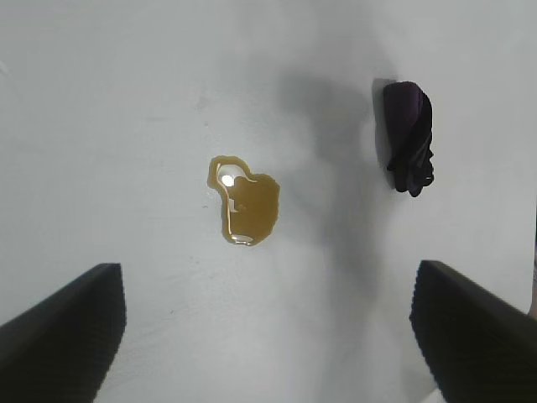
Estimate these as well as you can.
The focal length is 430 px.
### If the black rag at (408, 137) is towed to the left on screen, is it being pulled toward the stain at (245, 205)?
yes

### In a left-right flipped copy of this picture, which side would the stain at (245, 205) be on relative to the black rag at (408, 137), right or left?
right

